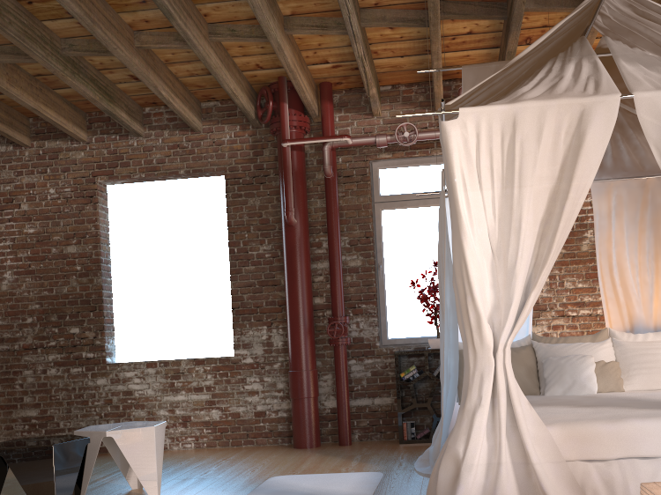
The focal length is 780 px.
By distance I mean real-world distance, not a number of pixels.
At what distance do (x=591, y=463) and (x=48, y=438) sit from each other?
10.6 ft

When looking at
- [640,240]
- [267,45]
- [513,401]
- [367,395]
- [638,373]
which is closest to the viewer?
[513,401]

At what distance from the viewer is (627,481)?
365 centimetres

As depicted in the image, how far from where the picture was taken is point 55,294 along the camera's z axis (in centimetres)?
788

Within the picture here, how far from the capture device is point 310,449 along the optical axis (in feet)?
22.8

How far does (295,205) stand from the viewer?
23.9 feet

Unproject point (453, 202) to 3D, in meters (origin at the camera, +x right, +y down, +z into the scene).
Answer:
(0.61, -0.22, 3.85)

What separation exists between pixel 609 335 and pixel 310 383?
2715mm

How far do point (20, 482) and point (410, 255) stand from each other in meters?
4.18

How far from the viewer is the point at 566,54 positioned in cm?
445

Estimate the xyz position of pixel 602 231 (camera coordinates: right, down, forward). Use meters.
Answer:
(2.08, -0.13, 5.90)

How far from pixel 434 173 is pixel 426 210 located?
0.36 metres

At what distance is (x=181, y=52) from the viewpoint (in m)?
6.70

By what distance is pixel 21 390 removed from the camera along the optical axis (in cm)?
783

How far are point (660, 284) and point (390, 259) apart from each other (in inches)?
102

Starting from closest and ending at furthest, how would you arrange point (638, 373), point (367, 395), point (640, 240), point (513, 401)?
point (513, 401), point (638, 373), point (640, 240), point (367, 395)

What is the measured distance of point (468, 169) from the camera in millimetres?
3854

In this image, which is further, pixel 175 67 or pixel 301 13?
pixel 175 67

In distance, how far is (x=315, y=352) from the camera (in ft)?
23.6

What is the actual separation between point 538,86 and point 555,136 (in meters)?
0.38

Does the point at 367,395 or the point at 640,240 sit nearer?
the point at 640,240

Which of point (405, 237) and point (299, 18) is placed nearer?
point (299, 18)

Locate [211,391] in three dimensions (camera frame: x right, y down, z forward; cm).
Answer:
(-115, 140, 753)
